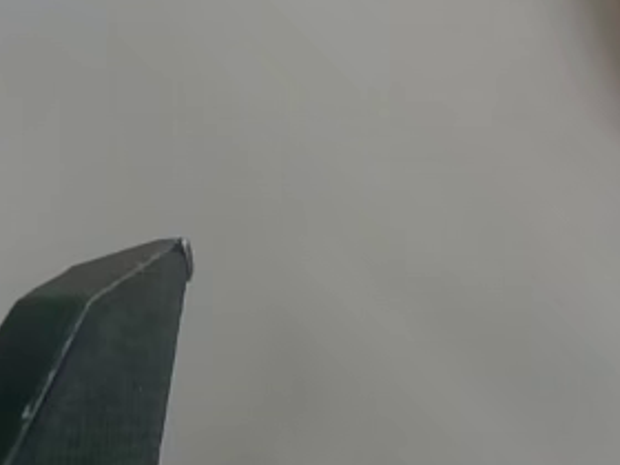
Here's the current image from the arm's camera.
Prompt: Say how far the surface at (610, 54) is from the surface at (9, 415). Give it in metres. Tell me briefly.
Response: distance from the surface at (610, 54) to the surface at (9, 415) is roughly 0.214m

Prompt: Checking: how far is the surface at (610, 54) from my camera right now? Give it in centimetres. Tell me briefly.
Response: The estimated depth of the surface at (610, 54) from the camera is 23.9cm.

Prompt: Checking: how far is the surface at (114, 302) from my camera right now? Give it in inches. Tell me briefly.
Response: The distance from the camera to the surface at (114, 302) is 3.2in.

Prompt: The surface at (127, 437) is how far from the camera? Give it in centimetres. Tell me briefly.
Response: The surface at (127, 437) is at a depth of 8.2cm.

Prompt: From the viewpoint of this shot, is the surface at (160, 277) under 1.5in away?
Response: no

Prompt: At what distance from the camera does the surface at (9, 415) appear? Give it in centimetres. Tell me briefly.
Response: Along the camera's viewing axis, the surface at (9, 415) is 6.4cm out.

